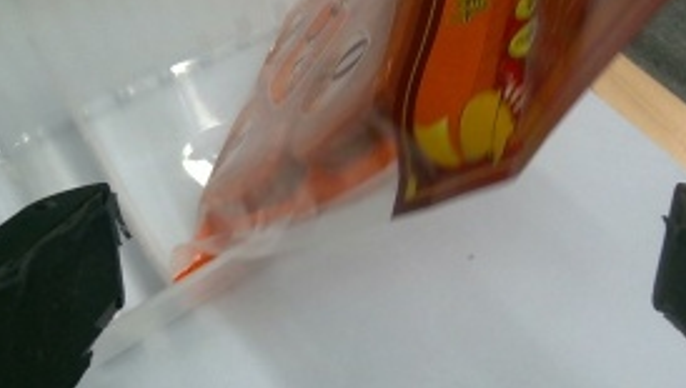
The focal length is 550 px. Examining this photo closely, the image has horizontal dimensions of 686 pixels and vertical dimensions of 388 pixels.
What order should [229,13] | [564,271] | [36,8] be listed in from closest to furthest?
[36,8], [564,271], [229,13]

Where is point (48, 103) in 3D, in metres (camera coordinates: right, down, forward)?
(-0.148, -0.046, 0.271)

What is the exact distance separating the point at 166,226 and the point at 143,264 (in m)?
0.02

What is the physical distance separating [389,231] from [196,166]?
103mm

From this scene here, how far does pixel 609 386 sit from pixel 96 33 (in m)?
0.28

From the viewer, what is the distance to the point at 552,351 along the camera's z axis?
0.24 m

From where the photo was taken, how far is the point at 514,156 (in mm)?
113

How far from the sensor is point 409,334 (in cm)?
24.3

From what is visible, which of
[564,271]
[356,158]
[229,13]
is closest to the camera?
[356,158]

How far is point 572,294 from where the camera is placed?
0.26 meters

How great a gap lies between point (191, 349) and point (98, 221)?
170mm

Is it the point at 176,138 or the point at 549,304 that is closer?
the point at 549,304

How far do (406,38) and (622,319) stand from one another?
0.615 ft

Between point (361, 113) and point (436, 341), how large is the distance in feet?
0.43

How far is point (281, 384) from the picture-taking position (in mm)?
230

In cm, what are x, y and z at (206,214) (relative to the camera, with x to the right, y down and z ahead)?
(-5.7, 0.8, 22.8)

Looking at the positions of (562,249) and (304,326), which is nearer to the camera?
(304,326)

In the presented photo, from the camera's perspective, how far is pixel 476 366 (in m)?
0.24

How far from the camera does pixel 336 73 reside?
0.17 meters

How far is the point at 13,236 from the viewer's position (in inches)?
2.75

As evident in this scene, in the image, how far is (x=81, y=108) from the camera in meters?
0.28

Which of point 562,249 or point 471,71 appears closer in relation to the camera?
point 471,71

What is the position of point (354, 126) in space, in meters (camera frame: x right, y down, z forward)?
(0.003, -0.019, 0.154)
